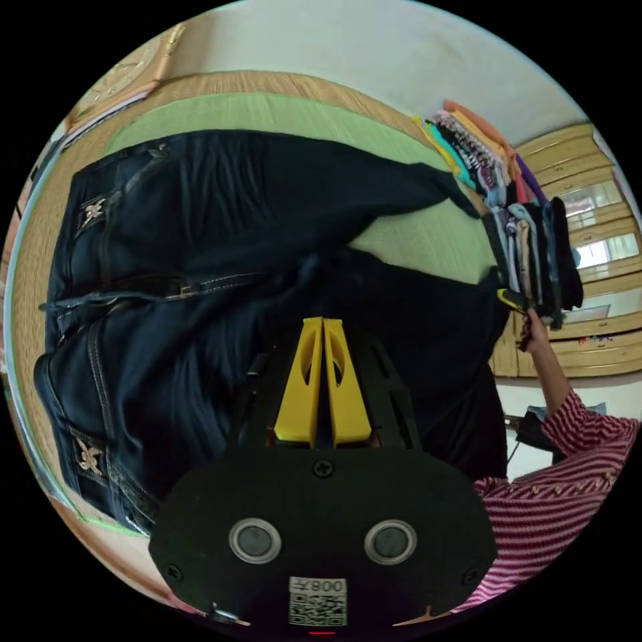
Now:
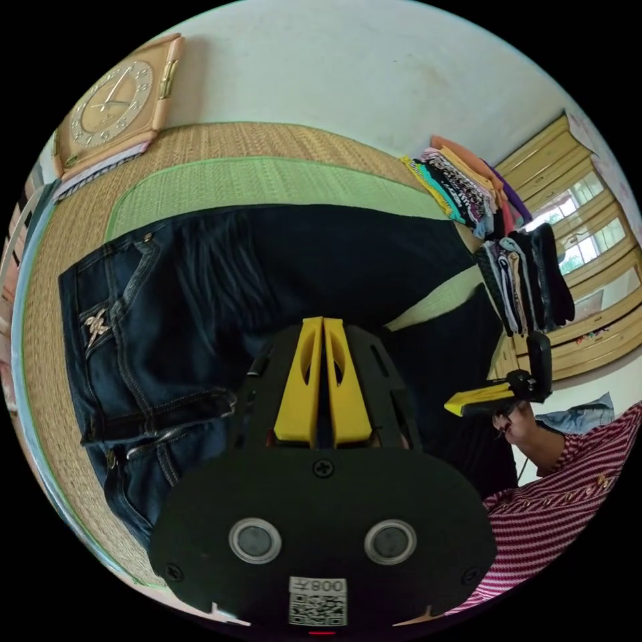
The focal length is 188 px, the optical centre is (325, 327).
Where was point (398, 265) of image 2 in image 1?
[385, 189]
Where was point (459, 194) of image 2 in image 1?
[469, 156]
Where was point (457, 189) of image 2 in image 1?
[468, 151]
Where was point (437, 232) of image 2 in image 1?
[440, 182]
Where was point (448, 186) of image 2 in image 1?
[458, 147]
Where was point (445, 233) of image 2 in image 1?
[450, 186]
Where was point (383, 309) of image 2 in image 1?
[359, 220]
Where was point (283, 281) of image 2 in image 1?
[246, 176]
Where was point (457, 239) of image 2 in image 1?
[463, 196]
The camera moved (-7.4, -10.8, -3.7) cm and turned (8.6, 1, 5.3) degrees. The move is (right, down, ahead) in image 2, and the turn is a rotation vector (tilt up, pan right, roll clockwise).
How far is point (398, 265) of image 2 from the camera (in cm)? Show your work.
In image 1: (385, 189)
Lens distortion: too large to triangulate
Depth ≈ 41.0 cm
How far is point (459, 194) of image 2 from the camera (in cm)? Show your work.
In image 1: (469, 156)
Lens distortion: too large to triangulate
Depth ≈ 63.8 cm
